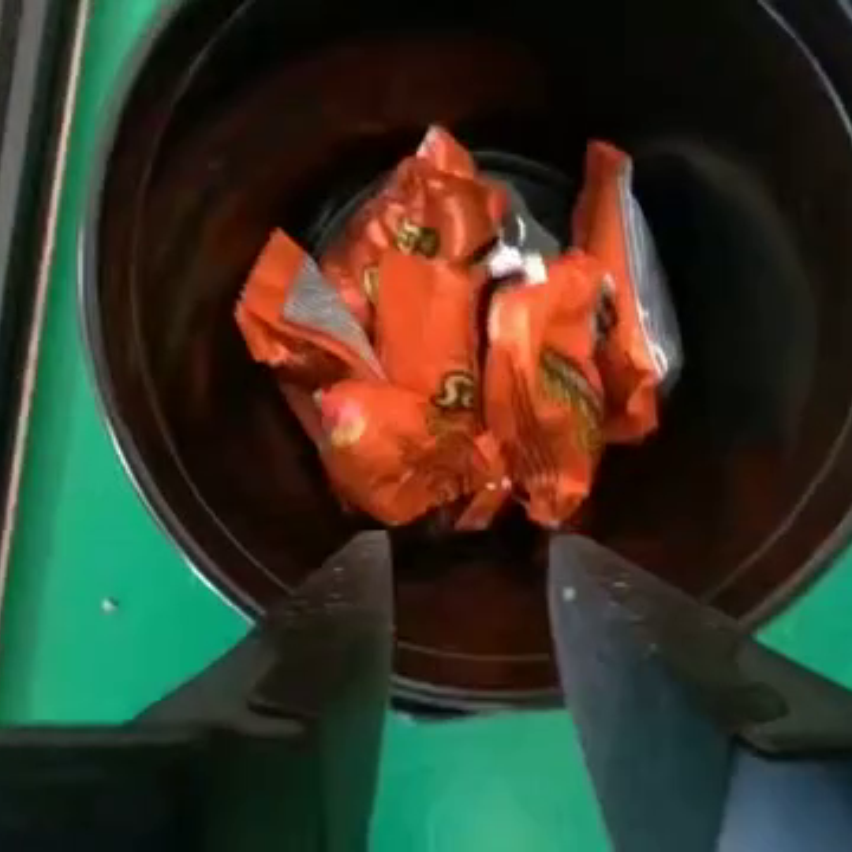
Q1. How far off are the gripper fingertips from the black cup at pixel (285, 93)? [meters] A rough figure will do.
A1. 0.12

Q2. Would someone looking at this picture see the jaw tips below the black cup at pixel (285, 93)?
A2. yes

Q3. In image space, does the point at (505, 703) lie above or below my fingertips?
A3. below

